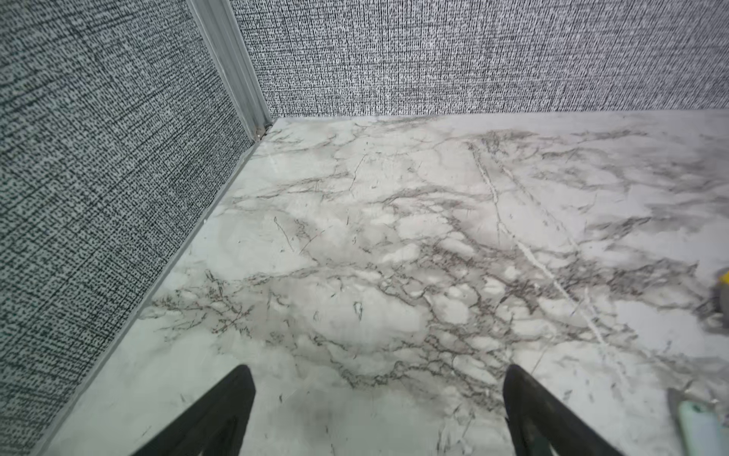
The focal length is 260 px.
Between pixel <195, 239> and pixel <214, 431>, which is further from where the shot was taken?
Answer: Pixel <195, 239>
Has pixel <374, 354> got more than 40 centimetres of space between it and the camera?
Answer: No
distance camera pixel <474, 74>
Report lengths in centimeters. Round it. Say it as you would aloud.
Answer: Forty-three centimetres
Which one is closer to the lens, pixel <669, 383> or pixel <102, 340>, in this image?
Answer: Pixel <669, 383>
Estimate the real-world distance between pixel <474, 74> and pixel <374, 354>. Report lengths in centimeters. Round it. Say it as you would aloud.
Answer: Forty-four centimetres
